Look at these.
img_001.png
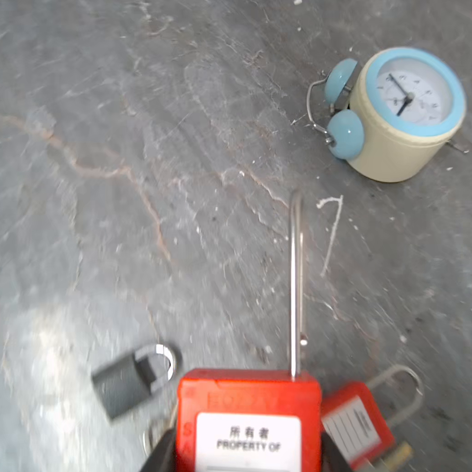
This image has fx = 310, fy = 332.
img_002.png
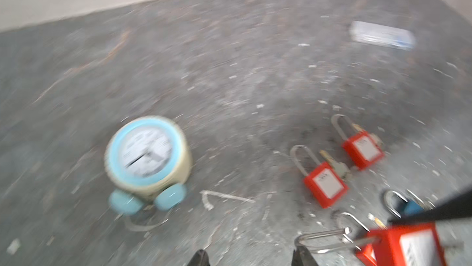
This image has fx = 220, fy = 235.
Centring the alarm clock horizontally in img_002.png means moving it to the right.
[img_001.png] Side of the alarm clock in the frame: right.
